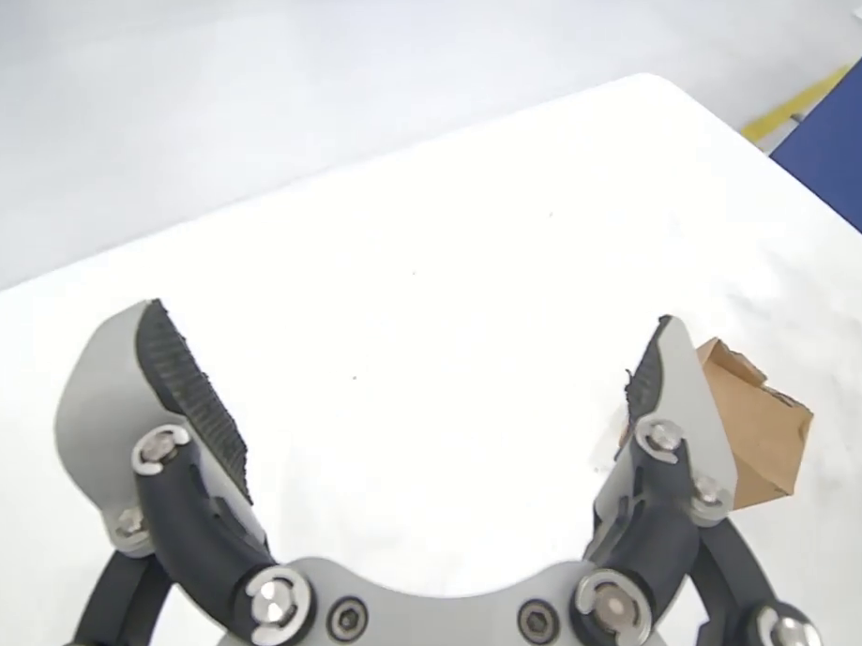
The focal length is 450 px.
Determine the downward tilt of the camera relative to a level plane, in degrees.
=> approx. 57 degrees
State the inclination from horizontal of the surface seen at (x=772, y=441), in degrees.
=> approx. 9 degrees
